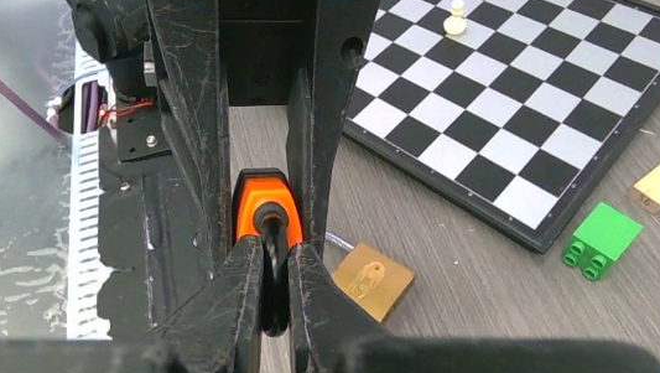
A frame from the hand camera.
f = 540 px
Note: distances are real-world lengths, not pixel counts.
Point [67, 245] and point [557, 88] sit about 45.0 cm from each other.
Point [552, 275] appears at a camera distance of 40.7 cm.
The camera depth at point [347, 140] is 49.6 cm.
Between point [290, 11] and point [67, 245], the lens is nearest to point [290, 11].
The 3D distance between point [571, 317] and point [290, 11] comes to 31.2 cm.
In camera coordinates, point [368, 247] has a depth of 41.1 cm.
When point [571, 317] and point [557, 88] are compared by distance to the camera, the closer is point [571, 317].
